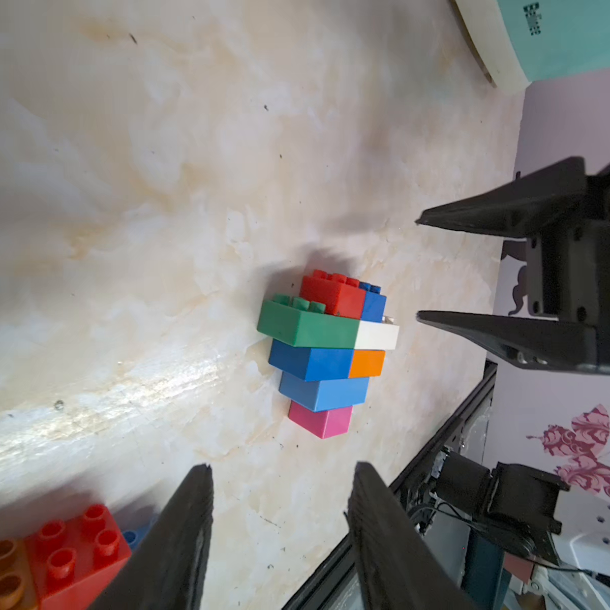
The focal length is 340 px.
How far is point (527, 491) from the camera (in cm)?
40.3
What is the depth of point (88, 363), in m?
0.14
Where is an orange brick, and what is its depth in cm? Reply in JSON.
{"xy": [367, 359], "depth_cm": 24.6}
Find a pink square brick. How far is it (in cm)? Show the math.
Pixel: (327, 424)
Edges: (289, 418), (349, 423)
Apparent span = sqrt((349 - 289)^2 + (423 - 418)^2) = 60 px
True span: about 4.4 cm
Depth = focal length * true span / apparent span = 340 * 4.4 / 60 = 24.9 cm
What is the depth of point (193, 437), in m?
0.19
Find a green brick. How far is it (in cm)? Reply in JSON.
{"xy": [303, 329], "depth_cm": 18.9}
